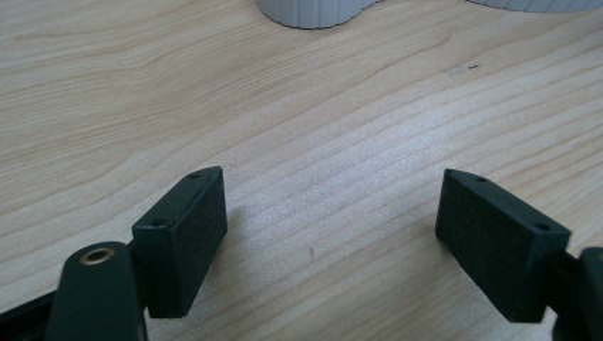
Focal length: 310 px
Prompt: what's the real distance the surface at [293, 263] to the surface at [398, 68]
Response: approximately 107 mm

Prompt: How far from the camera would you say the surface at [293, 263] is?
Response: approximately 100 mm

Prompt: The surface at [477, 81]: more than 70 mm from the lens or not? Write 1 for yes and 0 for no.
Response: 1

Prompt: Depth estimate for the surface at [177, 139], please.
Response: approximately 130 mm

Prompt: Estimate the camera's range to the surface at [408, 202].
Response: approximately 112 mm

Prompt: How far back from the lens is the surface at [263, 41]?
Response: approximately 165 mm

